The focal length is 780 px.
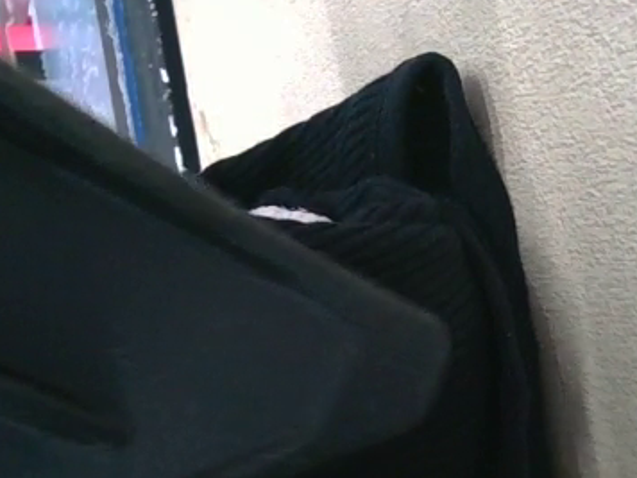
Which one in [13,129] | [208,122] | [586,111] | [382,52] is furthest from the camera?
[208,122]

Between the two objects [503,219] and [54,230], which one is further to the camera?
[503,219]

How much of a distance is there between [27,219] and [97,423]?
0.02 m

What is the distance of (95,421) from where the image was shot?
7.2cm

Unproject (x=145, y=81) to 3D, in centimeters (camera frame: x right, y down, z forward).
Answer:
(-7.4, -6.7, 34.4)

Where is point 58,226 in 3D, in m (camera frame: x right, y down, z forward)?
(-0.023, -0.001, 0.070)

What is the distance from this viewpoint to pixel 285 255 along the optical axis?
0.08 meters

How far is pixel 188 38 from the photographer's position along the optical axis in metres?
0.28

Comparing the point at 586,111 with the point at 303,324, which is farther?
the point at 586,111

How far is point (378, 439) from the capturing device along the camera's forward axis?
0.266 ft

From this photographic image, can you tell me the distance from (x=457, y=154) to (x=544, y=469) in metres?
0.05

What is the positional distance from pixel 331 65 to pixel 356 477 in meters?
0.10

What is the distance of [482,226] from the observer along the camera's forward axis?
0.11 metres

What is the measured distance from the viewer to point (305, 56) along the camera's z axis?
7.23 inches

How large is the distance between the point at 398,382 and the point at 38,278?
0.04 metres

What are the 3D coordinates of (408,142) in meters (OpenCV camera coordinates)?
(0.013, -0.014, 0.115)

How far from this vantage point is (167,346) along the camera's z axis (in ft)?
0.24

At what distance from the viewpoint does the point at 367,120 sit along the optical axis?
0.390ft

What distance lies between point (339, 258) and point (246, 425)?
0.092ft

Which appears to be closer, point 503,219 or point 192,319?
point 192,319

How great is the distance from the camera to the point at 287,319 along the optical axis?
7.7cm

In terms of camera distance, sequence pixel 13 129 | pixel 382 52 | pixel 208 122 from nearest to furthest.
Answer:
pixel 13 129, pixel 382 52, pixel 208 122

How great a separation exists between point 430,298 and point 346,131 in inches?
1.34
